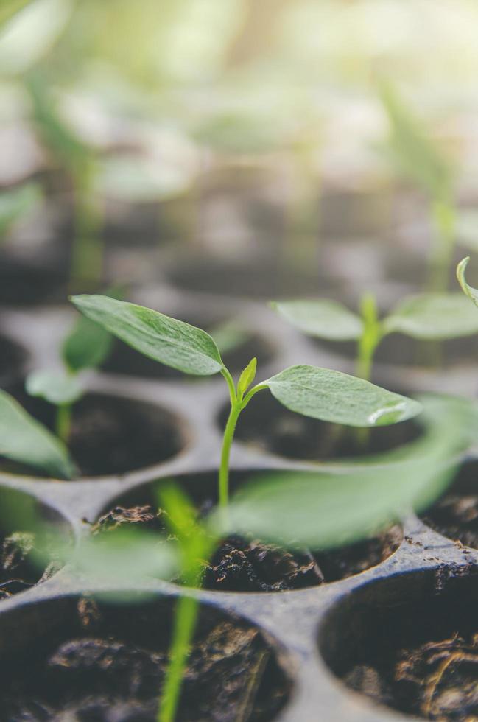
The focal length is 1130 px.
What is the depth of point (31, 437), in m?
0.16
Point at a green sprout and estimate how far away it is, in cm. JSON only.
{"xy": [283, 386], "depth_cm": 15.4}
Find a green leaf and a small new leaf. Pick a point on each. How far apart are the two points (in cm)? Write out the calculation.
Green leaf: pixel (357, 487), depth ≈ 14.1 cm
Small new leaf: pixel (339, 398), depth ≈ 14.7 cm
Offset in the image plane ≈ 1.1 cm
Depth offset = 14.7 - 14.1 = 0.6 cm
Total distance = √(offset in the image plane² + depth offset²) = √(1.1² + 0.6²) = 1.3 cm
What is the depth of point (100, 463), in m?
0.22
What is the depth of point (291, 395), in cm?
15.1
